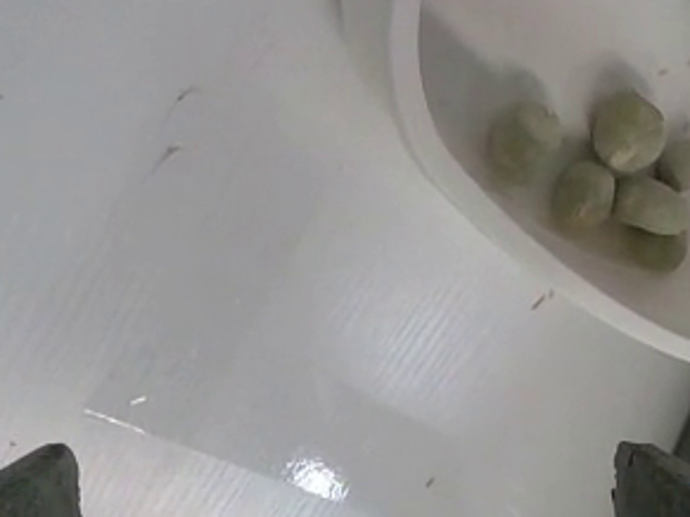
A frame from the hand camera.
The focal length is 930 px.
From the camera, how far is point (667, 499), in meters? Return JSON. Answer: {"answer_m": 0.120}
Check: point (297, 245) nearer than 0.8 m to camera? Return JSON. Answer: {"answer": true}
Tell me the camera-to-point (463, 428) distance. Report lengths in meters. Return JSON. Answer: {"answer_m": 0.414}
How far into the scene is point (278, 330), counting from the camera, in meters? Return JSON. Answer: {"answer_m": 0.348}
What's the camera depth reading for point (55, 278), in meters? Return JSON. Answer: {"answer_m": 0.301}
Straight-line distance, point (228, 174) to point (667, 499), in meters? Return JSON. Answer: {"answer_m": 0.223}
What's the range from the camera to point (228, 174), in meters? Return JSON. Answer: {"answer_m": 0.319}
